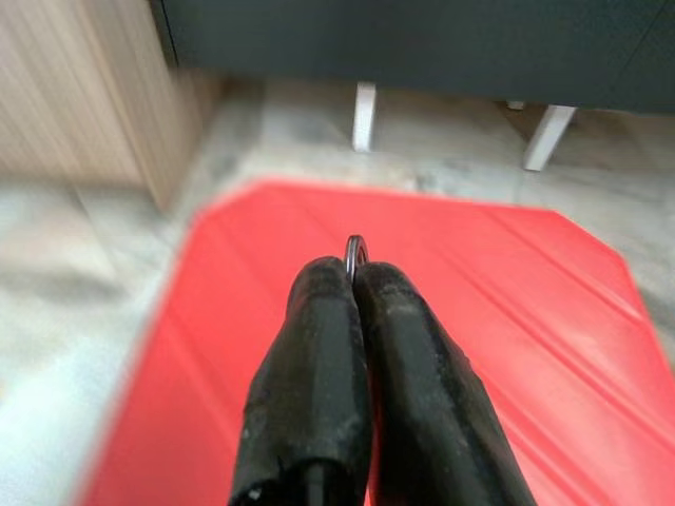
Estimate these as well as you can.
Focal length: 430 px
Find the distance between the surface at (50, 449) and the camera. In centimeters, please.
57.5 cm.
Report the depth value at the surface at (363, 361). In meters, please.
I'd say 0.061 m.
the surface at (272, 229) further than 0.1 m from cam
Yes
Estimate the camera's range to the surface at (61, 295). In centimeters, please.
Close to 72.4 cm.
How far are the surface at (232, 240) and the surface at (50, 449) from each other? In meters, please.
Straight line: 0.539 m.
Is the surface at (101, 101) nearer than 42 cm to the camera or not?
No
